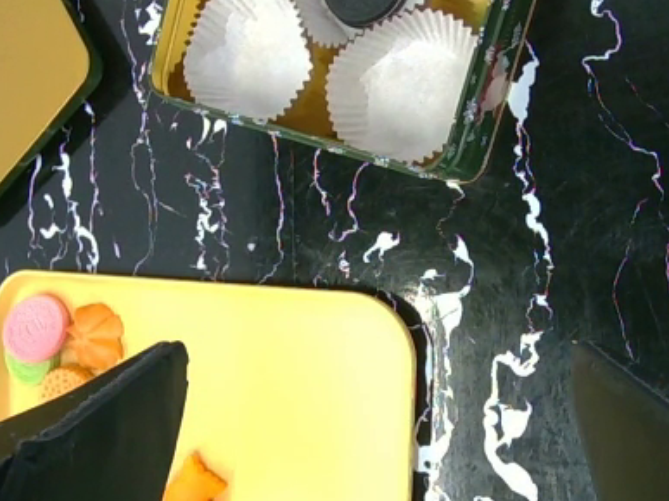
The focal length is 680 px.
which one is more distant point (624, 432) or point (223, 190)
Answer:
point (223, 190)
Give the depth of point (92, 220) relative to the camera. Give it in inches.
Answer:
17.6
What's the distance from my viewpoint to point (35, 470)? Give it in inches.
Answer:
3.5
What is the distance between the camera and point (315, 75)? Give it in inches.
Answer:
13.2
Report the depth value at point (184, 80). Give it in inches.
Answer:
14.5
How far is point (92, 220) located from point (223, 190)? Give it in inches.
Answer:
4.1
